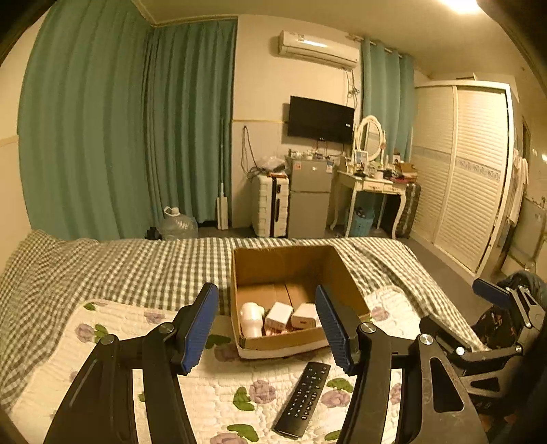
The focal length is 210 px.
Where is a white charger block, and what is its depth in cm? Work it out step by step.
Pixel: (279, 316)
Edges: (268, 312), (288, 320)
Size in pixels = √((288 - 268)² + (320 - 312)²) = 22 px
Real size ≈ 3.8 cm
Depth = focal length · real size / size in pixels = 210 · 3.8 / 22 = 36.3 cm
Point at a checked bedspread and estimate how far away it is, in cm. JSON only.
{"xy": [137, 263], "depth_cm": 45.4}
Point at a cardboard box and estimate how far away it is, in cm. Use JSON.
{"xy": [349, 283], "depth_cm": 36.0}
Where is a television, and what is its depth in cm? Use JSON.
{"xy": [320, 120], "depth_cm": 184.5}
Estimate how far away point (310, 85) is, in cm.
173.1
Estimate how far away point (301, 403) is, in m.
0.23
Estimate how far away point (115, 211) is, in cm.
129.2
